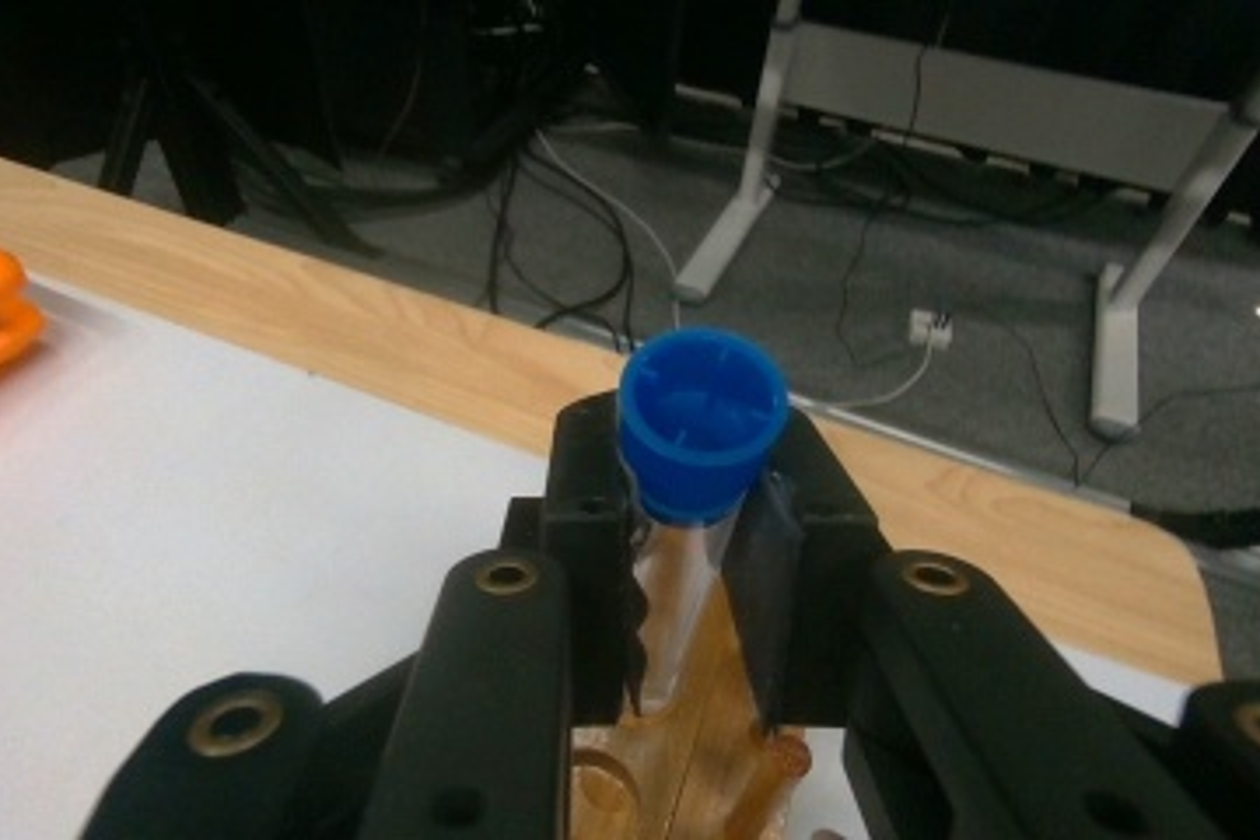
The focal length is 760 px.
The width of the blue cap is 2 cm.
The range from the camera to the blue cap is 9 cm.
